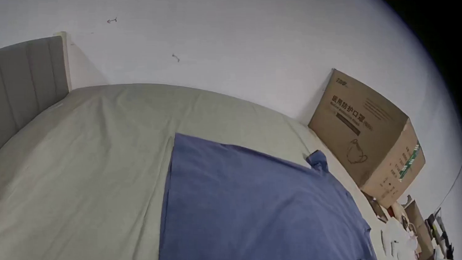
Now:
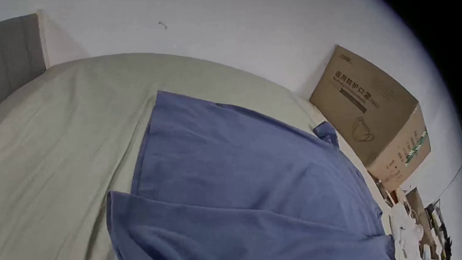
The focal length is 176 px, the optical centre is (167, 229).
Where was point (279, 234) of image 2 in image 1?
[264, 247]
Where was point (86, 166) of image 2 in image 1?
[126, 195]
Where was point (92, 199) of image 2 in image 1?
[133, 220]
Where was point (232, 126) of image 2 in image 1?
[233, 165]
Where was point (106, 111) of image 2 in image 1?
[136, 149]
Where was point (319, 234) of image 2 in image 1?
[298, 248]
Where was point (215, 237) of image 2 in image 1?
[218, 249]
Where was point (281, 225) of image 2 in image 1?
[266, 241]
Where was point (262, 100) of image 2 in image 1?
[260, 134]
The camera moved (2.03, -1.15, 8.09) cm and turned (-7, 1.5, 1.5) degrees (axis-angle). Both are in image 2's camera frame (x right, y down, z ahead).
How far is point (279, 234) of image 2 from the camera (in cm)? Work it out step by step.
In image 1: (264, 247)
Lens distortion: too large to triangulate
Depth by eye ≈ 17.3 cm
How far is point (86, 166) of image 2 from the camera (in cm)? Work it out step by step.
In image 1: (126, 195)
Lens distortion: too large to triangulate
Depth by eye ≈ 18.5 cm
